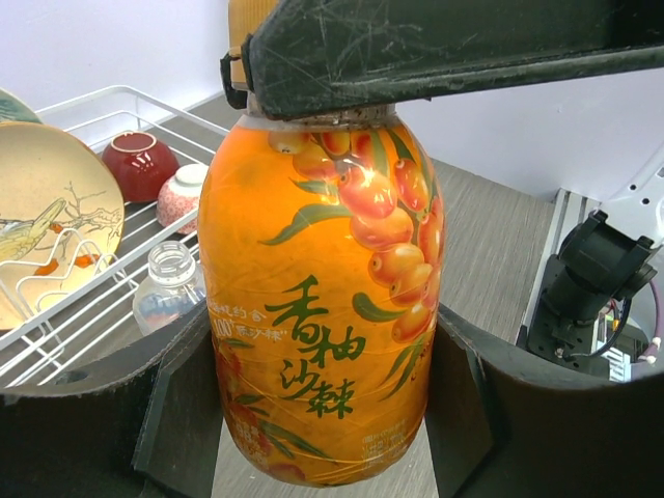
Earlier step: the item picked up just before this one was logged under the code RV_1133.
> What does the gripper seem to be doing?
Gripping a drink bottle
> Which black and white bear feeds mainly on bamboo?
The giant panda
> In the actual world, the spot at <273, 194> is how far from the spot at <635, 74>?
734 millimeters.
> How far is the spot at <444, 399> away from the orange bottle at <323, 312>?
41 millimeters.
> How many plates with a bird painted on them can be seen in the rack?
There is one plate with a bird painted on it.
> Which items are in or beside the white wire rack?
Plates, a dark red bowl, a patterned bowl, a clear bottle
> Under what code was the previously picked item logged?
It was logged under the code RV_1133.
